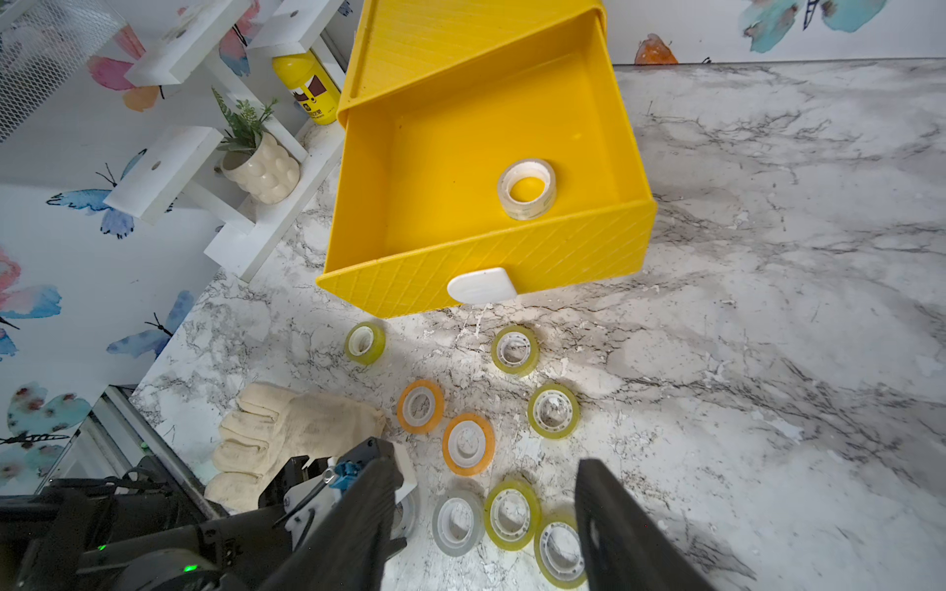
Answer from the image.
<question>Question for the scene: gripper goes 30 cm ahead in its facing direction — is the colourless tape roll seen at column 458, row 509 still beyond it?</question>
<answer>no</answer>
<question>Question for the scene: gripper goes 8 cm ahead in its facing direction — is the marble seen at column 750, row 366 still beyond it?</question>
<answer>yes</answer>
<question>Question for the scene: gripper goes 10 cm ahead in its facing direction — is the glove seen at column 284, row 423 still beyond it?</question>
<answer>yes</answer>
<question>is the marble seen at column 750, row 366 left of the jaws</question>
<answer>no</answer>
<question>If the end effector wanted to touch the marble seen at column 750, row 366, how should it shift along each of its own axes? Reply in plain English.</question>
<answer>Measured from the fingertips in the gripper's frame, the marble seen at column 750, row 366 lies 23.4 cm right, 9.1 cm down and 16.7 cm forward.</answer>
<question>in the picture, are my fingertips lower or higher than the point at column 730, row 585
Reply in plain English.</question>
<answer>The fingertips are higher in the picture.</answer>
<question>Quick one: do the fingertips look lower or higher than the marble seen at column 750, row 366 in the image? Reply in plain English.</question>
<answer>In the image, the fingertips appear lower than the marble seen at column 750, row 366.</answer>
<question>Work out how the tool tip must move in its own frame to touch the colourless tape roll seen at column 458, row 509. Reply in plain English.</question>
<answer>The hand-frame displacement from the fingertips to the colourless tape roll seen at column 458, row 509 is 1.7 cm left, 22.1 cm down and 13.1 cm forward.</answer>
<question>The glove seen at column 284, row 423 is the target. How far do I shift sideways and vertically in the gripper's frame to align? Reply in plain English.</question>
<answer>In the gripper frame, pointing the fingers straight at the glove seen at column 284, row 423 calls for a shift of 23.7 cm left and 22.7 cm down.</answer>
